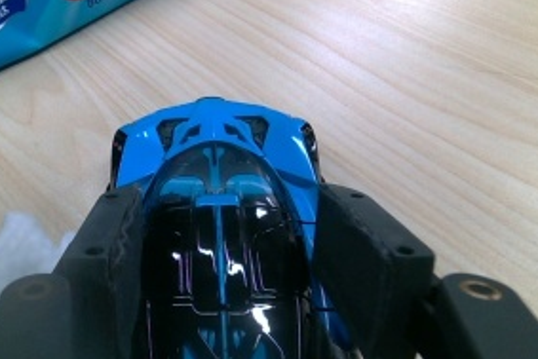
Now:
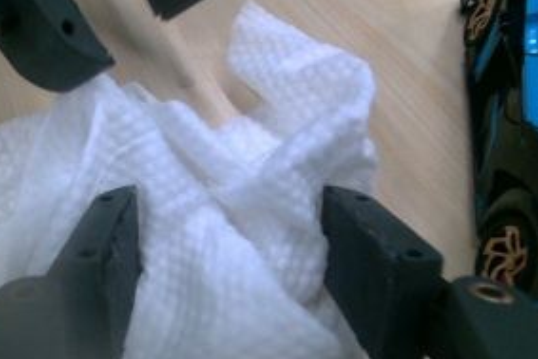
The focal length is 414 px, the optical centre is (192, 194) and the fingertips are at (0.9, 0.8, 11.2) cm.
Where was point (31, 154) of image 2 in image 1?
out of view
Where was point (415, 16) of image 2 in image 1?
[89, 173]
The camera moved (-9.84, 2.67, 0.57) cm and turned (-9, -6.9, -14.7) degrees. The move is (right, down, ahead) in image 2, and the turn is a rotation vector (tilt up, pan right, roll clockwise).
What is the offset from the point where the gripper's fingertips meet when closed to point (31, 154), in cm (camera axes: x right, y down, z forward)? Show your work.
Match in image 1: out of view, so can't triangulate
Depth by eye ~ 10.4 cm
Right of the camera = (x - centre x) * depth / focal length = (31 - 192) * 10.4 / 414 = -4.0 cm
Down from the camera = (y - centre y) * depth / focal length = (154 - 194) * 10.4 / 414 = -1.0 cm
Offset = (right, down, depth) - fingertips = (-4.0, -1.0, 10.4) - (0.9, 0.8, 11.2) = (-4.9, -1.8, -0.8) cm
Would the fingertips close on that exact spot? no
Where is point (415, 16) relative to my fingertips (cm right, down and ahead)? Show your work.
Match in image 1: (89, 173)
Lens distortion: small
With the camera's turn undone = (89, 173) rotated by (9, 6.9, 14.7) degrees = (155, 89)
Parallax in x = 155 - 415 = -260 px
Pixels from centre = 155 - 192 = -37 px
Depth = (focal length * move right - pixels from centre * move ahead) / parallax = (414 * (-9.84) - (-37) * 0.57) / (-260) = (-4073.76 - (-21.09)) / (-260) = -4052.67 / (-260) = 15.6 cm
Right of the camera = (x - centre x) * depth / focal length = (415 - 192) * 15.6 / 414 = 8.4 cm
Down from the camera = (y - centre y) * depth / focal length = (16 - 194) * 15.6 / 414 = -6.7 cm
Offset = (right, down, depth) - fingertips = (8.4, -6.7, 15.6) - (0.9, 0.8, 11.2) = (7.5, -7.5, 4.4) cm
Would the fingertips close on that exact spot? no
